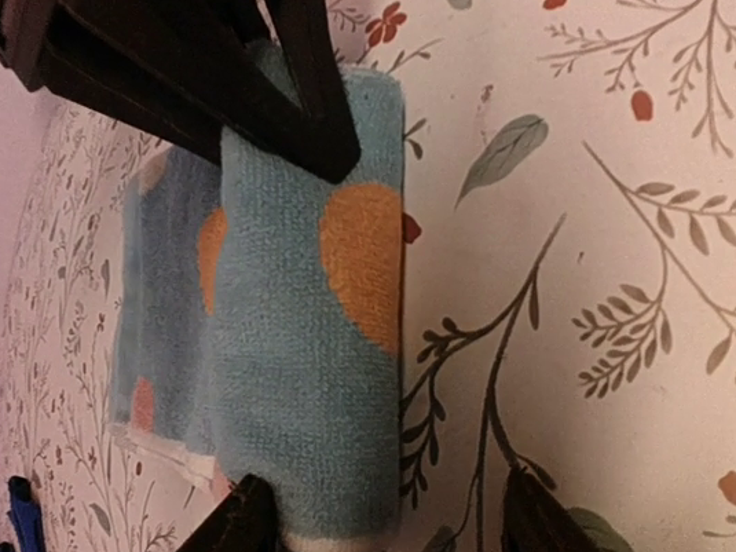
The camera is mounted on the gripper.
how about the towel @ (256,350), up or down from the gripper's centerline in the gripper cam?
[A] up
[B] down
[A] up
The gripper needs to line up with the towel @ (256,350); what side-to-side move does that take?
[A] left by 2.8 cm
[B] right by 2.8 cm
[A] left by 2.8 cm
